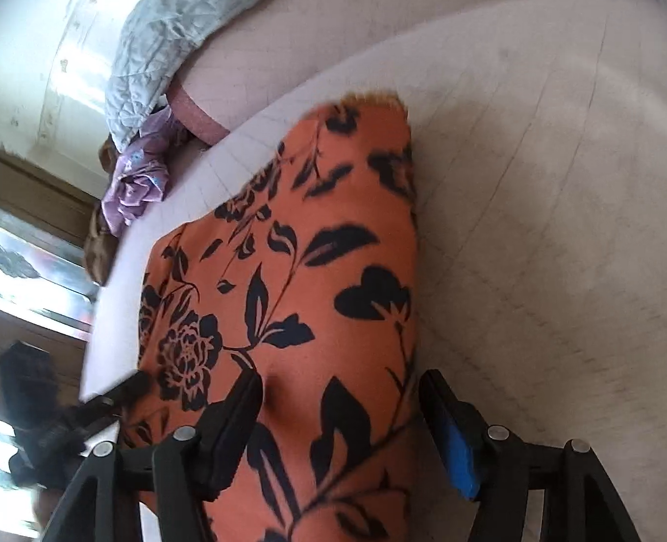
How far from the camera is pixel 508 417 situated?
0.277 ft

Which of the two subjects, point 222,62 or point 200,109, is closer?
point 222,62

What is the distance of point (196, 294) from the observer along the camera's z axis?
0.175 metres

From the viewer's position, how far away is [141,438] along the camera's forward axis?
0.150m

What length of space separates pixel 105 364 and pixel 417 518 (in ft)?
1.823

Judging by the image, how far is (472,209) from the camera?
12.7 centimetres

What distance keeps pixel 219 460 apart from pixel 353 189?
105 mm

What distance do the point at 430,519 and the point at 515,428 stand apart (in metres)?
0.049

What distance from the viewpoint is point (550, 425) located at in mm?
73

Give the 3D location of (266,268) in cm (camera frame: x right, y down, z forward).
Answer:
(-3.0, -0.1, 13.3)

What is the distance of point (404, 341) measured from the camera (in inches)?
3.69

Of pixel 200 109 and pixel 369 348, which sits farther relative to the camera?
pixel 200 109

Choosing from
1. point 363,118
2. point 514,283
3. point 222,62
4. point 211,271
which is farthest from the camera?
point 222,62

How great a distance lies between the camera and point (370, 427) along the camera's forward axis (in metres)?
0.081

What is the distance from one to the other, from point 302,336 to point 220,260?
97 mm

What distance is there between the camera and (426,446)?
0.329 feet

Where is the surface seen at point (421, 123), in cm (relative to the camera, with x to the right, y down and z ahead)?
(5.5, -9.5, 17.0)

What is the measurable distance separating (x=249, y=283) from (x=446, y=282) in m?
0.090

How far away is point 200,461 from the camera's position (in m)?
0.063

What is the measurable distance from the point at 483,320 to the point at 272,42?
41.0 centimetres

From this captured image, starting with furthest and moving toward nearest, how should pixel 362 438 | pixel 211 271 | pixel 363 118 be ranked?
1. pixel 211 271
2. pixel 363 118
3. pixel 362 438

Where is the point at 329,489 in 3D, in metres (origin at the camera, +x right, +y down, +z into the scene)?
(-0.001, 0.066, 0.074)

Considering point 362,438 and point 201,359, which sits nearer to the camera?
point 362,438
